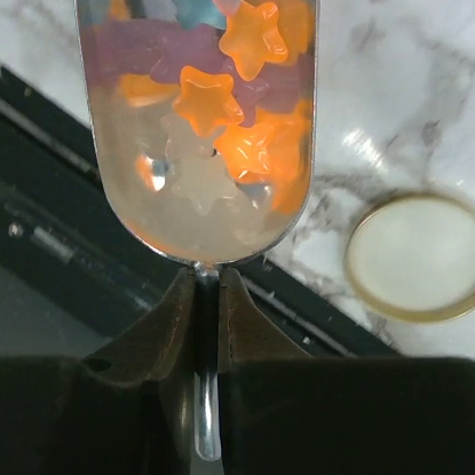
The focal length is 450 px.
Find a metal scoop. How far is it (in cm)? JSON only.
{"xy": [197, 32], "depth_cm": 12.1}
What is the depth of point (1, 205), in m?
0.34
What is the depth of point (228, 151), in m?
0.13
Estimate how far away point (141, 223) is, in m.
0.14
